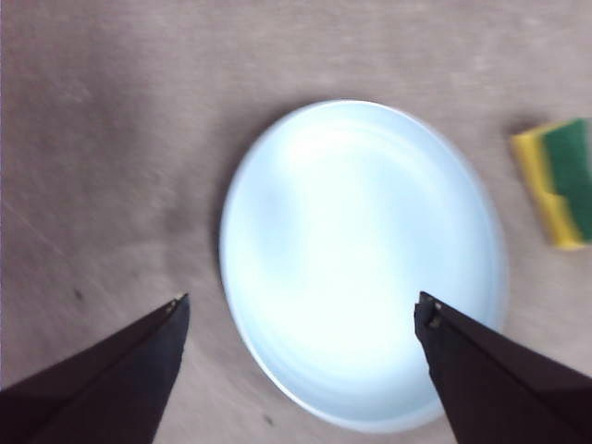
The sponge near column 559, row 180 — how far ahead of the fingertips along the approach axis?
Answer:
It's 0.236m.
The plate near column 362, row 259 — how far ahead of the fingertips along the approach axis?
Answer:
It's 0.147m.
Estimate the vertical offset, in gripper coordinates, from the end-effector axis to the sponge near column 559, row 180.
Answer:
Move the gripper 0.021m down.
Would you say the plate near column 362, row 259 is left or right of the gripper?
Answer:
It's right for the plate near column 362, row 259.
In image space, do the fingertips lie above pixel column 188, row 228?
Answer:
No.
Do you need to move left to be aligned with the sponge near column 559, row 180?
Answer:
No.
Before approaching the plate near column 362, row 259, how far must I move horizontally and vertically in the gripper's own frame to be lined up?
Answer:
You'd move 0.041m right and 0.053m down.
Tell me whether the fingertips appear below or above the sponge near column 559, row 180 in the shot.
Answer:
The fingertips appear below the sponge near column 559, row 180 in the shot.
